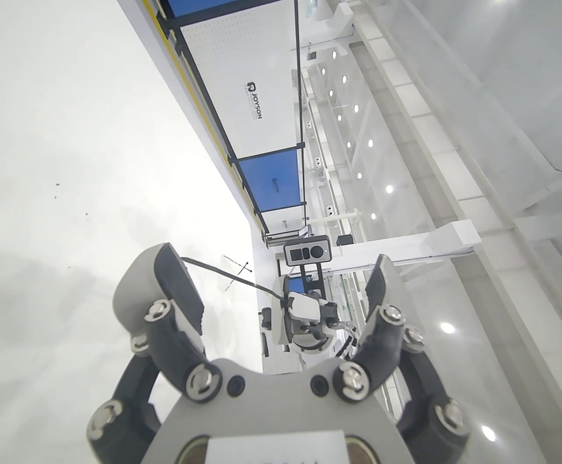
From where the camera is, is the spot at [226, 65] the more distant one compared to the spot at [86, 225]?
Answer: Yes
Is it the spot at [409, 139] or the spot at [481, 133] that's farther from the camera?
Answer: The spot at [409, 139]
Could you estimate how far the spot at [470, 360] is from the camera (feet)?
Answer: 11.4 feet
Depth estimate for the spot at [49, 294], please. Answer in feet.
Answer: 0.5 feet
The spot at [451, 139] — depth (feet)?
Answer: 12.7 feet
What is the distance between the spot at [451, 139] and the spot at [226, 65], measured point to point (feet)?
Answer: 14.6 feet
